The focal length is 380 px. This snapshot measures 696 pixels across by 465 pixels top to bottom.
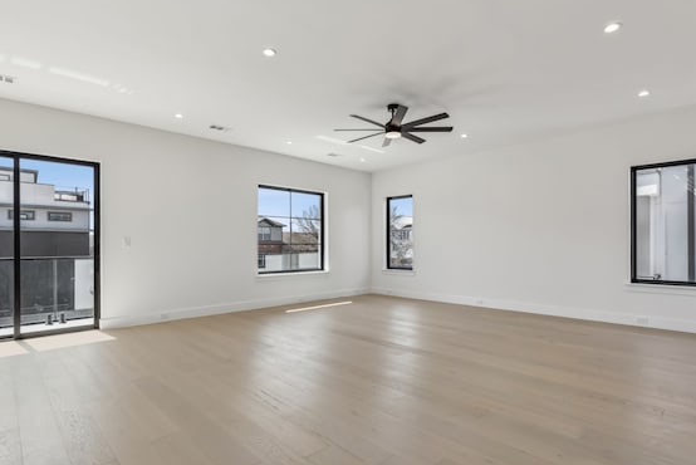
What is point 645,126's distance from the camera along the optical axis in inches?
213

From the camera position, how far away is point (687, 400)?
289 cm

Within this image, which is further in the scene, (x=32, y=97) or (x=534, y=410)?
(x=32, y=97)

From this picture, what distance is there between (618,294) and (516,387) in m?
3.55

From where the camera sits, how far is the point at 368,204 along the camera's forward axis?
9.16 meters

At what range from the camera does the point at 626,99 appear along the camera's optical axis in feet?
15.6

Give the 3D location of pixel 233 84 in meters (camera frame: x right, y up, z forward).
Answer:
(-1.27, 1.63, 4.22)

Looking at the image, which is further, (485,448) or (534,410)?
(534,410)

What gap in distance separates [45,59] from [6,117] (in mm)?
1621

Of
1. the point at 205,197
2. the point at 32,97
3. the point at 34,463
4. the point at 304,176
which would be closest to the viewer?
the point at 34,463

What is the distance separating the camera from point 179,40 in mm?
3321

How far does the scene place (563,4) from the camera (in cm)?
286

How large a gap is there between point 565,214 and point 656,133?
1531mm

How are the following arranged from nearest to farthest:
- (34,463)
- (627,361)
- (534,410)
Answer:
(34,463), (534,410), (627,361)

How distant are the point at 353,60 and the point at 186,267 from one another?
4.17 m

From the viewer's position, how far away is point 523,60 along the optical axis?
3723mm

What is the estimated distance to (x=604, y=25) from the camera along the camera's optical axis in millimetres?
3134

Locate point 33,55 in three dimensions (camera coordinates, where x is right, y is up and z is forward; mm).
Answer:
(-2949, 1650, 3549)

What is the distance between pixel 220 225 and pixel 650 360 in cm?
604

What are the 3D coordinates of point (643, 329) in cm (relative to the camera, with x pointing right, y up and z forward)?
(398, -132, 516)

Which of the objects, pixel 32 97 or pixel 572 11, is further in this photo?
pixel 32 97

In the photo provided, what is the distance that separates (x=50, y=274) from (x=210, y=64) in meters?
3.64

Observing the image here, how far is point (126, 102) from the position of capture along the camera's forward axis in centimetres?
470
